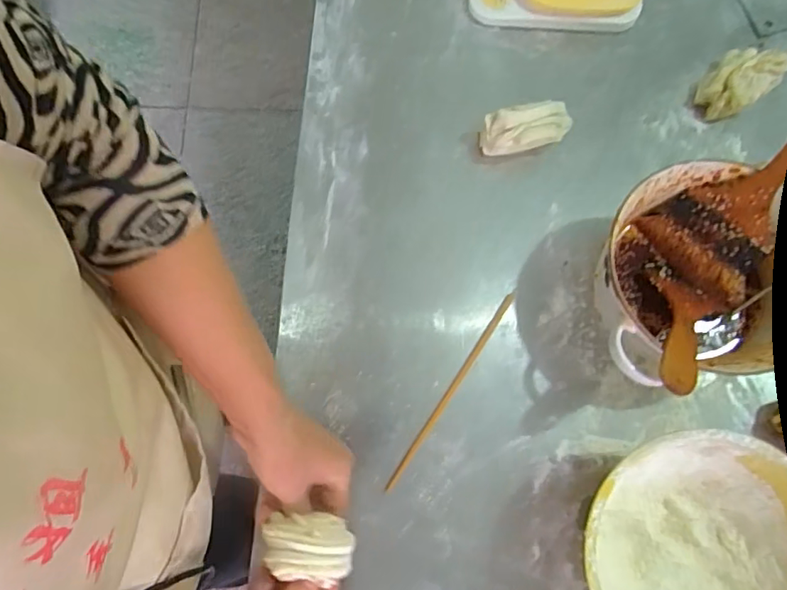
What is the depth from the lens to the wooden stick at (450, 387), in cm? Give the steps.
Edge pixels: (514, 293), (386, 491)
Real span parallel to the image plane ≈ 24.1 cm
Span in the image = √((514 - 386)² + (491 - 293)²) = 236 px
Focal length ≈ 540 px
Depth = focal length × real span / span in the image = 540 × 24.1 / 236 = 55.1 cm
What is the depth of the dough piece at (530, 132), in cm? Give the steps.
Edge pixels: (478, 139), (572, 119)
Real span parallel to the image plane ≈ 10.5 cm
Span in the image = √((572 - 478)² + (139 - 119)²) = 96 px
Depth = focal length × real span / span in the image = 540 × 10.5 / 96 = 59.1 cm
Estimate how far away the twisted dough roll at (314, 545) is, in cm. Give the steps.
Edge pixels: (261, 548), (355, 548)
Real span parallel to the image plane ≈ 7.4 cm
Span in the image = 355 - 261 = 94 px
Depth = focal length × real span / span in the image = 540 × 7.4 / 94 = 42.5 cm
